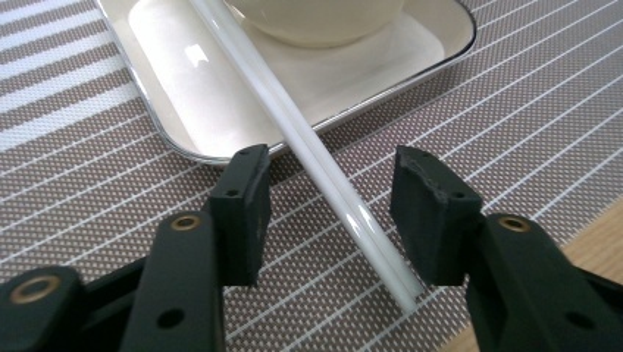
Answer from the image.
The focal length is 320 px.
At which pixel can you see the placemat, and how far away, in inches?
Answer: (515, 103), 5.8 inches
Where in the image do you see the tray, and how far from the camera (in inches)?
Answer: (182, 110), 5.5 inches
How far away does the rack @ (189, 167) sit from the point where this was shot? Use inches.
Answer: I can't spot any rack.
